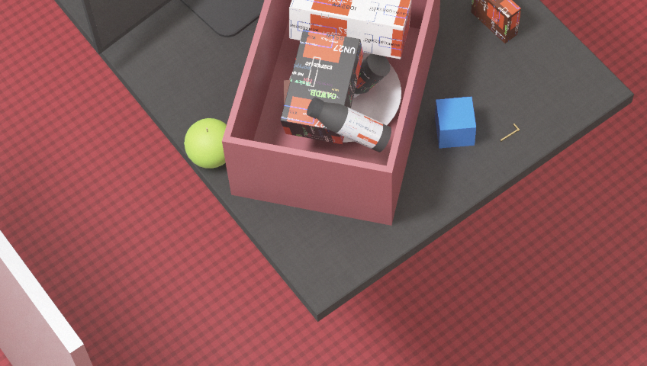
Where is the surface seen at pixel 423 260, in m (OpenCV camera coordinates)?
(0.217, 0.168, 3.492)

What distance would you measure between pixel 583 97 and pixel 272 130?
508 millimetres

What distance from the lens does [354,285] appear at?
2.466m

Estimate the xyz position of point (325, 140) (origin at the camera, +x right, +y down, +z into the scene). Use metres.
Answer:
(0.003, -0.066, 2.489)

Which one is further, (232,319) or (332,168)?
(232,319)

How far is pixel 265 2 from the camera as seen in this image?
251.8cm

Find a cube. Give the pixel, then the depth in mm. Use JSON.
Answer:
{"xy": [455, 122], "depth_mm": 2533}

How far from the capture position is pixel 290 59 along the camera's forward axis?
266.5cm

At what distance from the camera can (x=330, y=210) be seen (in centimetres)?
251.8

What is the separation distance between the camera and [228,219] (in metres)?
3.556

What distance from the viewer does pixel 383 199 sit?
8.015 feet

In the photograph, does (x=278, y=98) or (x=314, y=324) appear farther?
(x=314, y=324)

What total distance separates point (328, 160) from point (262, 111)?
27.5 centimetres

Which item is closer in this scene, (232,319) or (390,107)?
(390,107)

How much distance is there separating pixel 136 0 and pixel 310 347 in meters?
1.095

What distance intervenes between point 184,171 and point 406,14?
122.2 cm

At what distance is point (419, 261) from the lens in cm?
349.2

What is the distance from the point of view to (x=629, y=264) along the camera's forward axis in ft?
11.388
